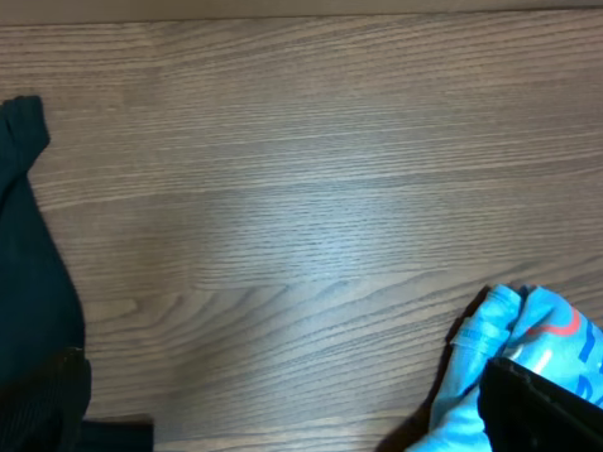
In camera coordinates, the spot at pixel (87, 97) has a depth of 36.1 centimetres.
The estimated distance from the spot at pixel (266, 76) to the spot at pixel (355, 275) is 20.3 centimetres.
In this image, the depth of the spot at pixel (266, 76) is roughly 38.4 centimetres.
